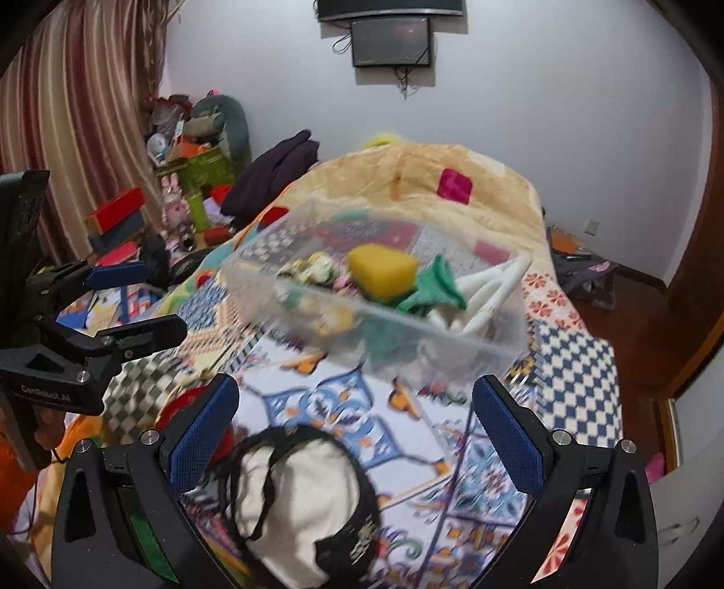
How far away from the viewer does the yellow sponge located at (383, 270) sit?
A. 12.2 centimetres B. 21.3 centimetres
B

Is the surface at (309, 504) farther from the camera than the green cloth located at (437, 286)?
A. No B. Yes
A

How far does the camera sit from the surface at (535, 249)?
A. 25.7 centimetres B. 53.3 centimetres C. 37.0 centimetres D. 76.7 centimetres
B

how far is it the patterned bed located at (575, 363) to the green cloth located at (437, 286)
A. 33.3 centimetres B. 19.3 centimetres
B

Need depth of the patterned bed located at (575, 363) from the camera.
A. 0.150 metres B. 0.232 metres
B

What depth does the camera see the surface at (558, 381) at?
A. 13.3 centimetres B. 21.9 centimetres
B

